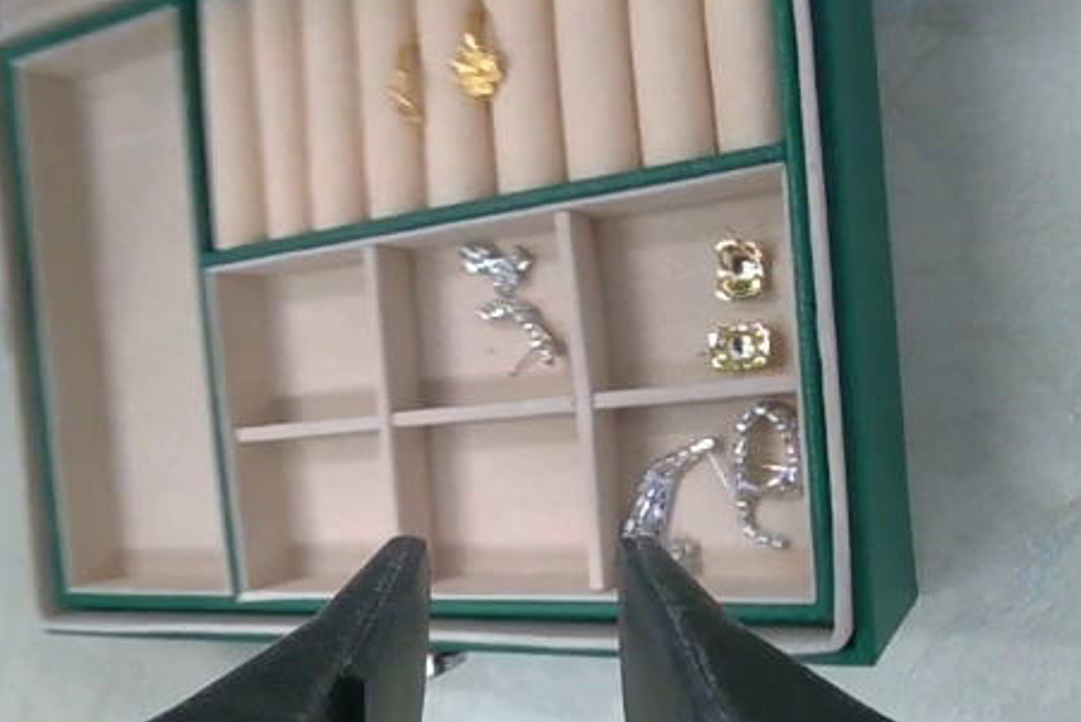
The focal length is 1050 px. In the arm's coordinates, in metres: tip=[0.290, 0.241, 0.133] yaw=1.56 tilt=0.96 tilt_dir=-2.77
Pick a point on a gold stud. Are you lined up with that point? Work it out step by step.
Gold stud: pixel (741, 255)
Going straight down, the gripper lands at: (698, 512)
Gap right in the image ≈ 0.010 m
Gap up in the image ≈ 0.052 m
Image right, in the arm's axes = (cos(yaw), sin(yaw)) = (cos(1.56), sin(1.56)) = (0.011, 1.000)
Image up, in the arm's axes = (-sin(yaw), cos(yaw)) = (-1.000, 0.011)
Move = gap right × image right + gap up × image up = 0.010 × (0.011, 1.000) + 0.052 × (-1.000, 0.011) = (-0.052, 0.011) m
Target = tip + move = (0.290, 0.241) + (-0.052, 0.011) = (0.238, 0.252) m
Length of the move = √((-0.052)² + 0.011²) = 0.053 m
Lined up (within 0.02 m)? 0.053 ≥ 0.02, so no
